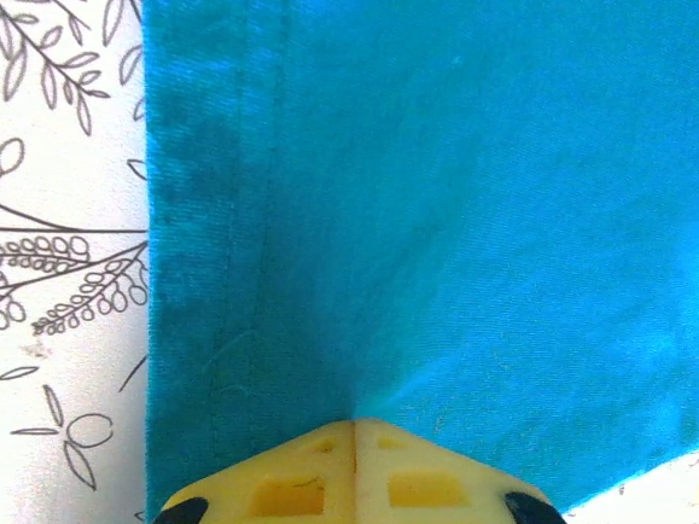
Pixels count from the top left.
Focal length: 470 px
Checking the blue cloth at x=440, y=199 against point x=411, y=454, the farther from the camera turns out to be the blue cloth at x=440, y=199.
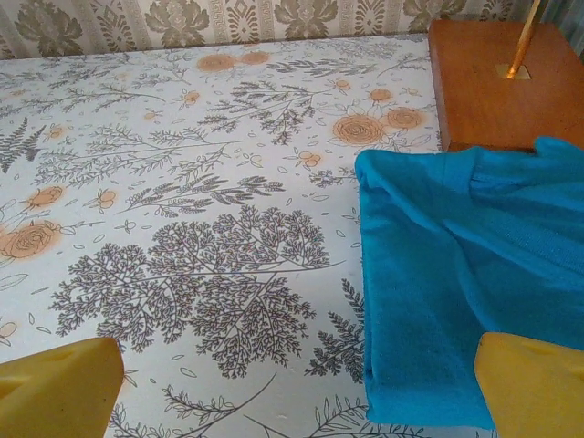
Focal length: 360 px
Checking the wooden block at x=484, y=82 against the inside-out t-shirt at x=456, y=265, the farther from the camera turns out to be the wooden block.
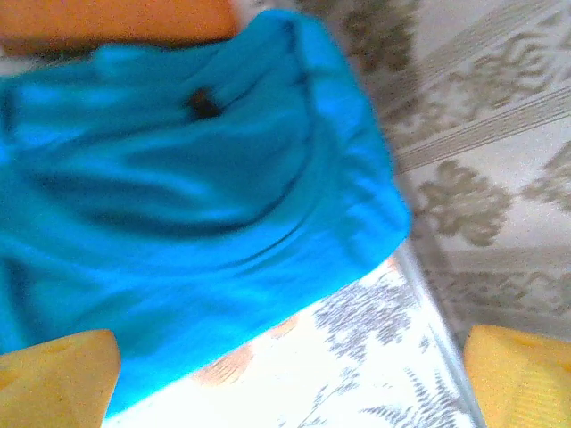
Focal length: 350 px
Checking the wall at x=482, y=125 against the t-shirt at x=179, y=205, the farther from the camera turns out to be the wall.
